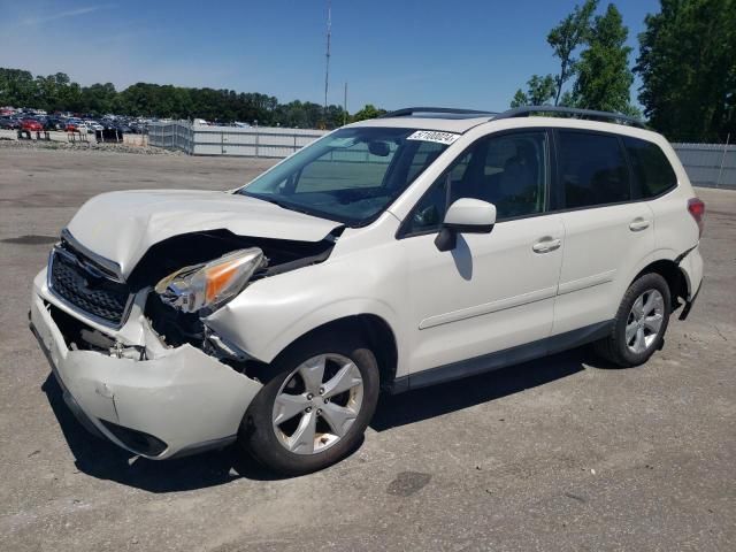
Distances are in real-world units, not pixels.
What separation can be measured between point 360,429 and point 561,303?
1681mm

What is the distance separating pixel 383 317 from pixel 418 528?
1.01 m

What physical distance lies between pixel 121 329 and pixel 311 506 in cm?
120

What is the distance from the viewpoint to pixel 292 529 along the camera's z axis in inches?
111

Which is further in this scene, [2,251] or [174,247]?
[2,251]

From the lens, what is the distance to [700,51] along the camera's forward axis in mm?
47875

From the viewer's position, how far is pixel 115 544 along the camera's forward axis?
2.64 metres

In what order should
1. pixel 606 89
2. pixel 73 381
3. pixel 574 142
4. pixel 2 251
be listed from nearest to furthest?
pixel 73 381 → pixel 574 142 → pixel 2 251 → pixel 606 89

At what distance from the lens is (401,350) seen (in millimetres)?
3445

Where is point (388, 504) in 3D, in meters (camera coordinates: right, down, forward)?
(0.10, 1.08, 3.04)

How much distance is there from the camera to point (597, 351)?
5000mm

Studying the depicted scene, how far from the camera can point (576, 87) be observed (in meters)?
46.1

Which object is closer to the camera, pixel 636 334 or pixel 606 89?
pixel 636 334

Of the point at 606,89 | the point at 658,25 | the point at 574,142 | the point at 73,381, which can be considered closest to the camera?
the point at 73,381

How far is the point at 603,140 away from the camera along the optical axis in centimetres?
459

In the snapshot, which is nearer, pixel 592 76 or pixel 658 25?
pixel 592 76

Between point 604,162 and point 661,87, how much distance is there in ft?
199

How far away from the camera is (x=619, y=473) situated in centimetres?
344

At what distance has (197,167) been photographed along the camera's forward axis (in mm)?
25750

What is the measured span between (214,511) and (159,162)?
84.2ft

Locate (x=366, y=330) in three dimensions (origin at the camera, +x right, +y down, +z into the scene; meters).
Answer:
(-0.01, 0.29, 3.37)

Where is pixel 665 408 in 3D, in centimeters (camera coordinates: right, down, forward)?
(200, 89, 432)

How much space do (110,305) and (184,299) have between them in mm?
522
